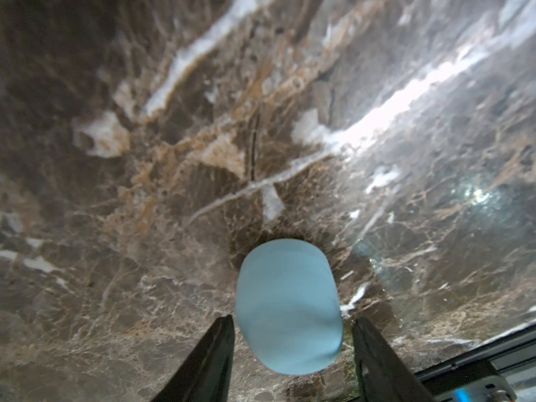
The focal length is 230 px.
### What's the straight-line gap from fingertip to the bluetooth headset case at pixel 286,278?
The fingertips are 3.0 cm from the bluetooth headset case at pixel 286,278.

